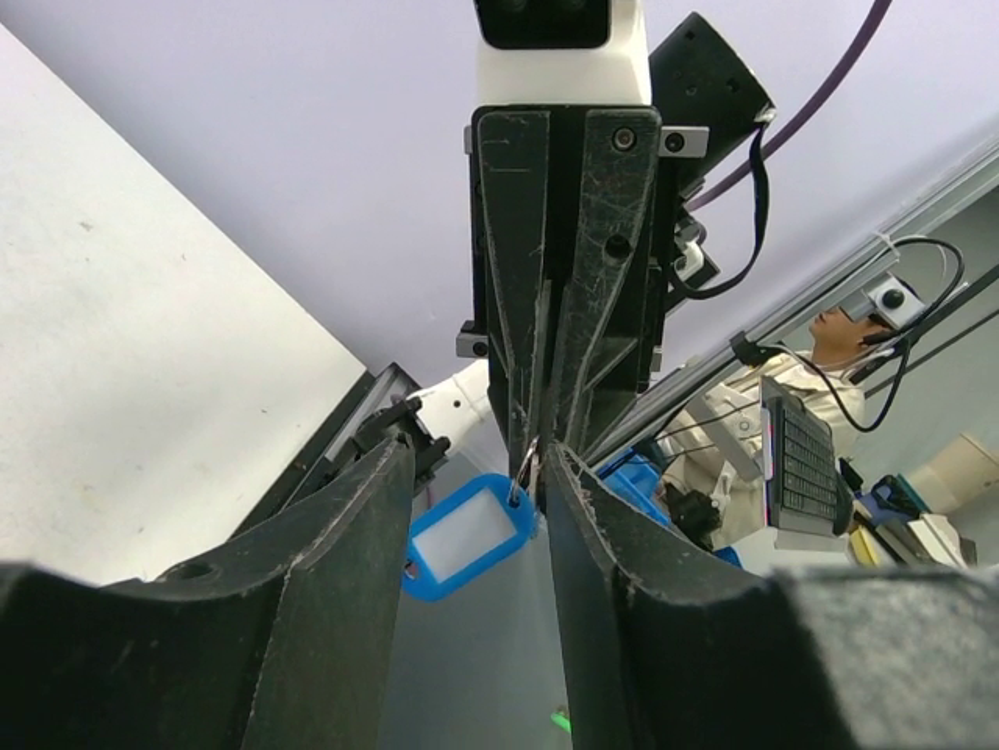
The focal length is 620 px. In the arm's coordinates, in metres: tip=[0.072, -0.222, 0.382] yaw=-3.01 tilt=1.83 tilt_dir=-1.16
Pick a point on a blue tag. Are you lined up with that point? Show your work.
Blue tag: at (465, 541)
Going straight down, the gripper lands: below the picture
Error right in the picture ≈ 0.017 m
Error up in the picture ≈ -0.004 m
Picture right, in the arm's axes = (cos(yaw), sin(yaw)) = (cos(-3.01), sin(-3.01)) = (-0.991, -0.131)
Picture up, in the arm's axes = (-sin(yaw), cos(yaw)) = (0.131, -0.991)
Move = error right * picture right + error up * picture up = 0.017 * (-0.991, -0.131) + (-0.004) * (0.131, -0.991) = (-0.017, 0.002) m
New position = tip + move = (0.072, -0.222) + (-0.017, 0.002) = (0.055, -0.220) m
Length of the move = sqrt((-0.017)^2 + 0.002^2) = 0.017 m
Lined up (within 0.02 m)? 0.017 < 0.02, so yes
